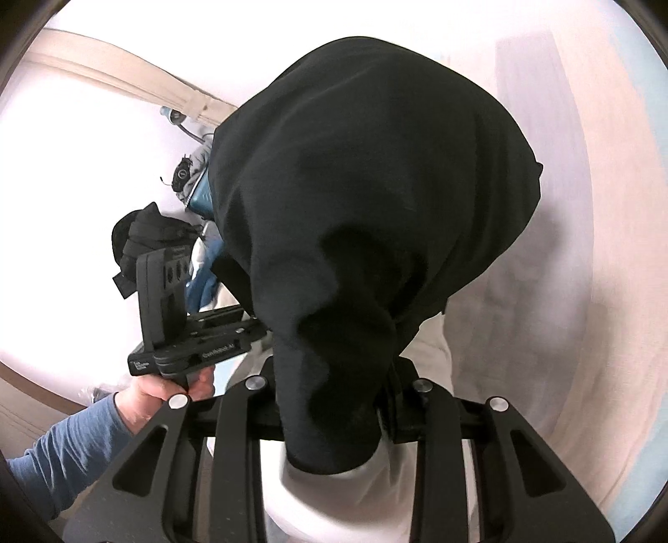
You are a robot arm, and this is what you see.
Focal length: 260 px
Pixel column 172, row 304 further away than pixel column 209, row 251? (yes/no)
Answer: No
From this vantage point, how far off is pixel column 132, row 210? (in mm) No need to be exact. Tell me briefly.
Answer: I'd say 916 mm.
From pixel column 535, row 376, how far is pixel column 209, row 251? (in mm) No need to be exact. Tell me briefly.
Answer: roughly 805 mm
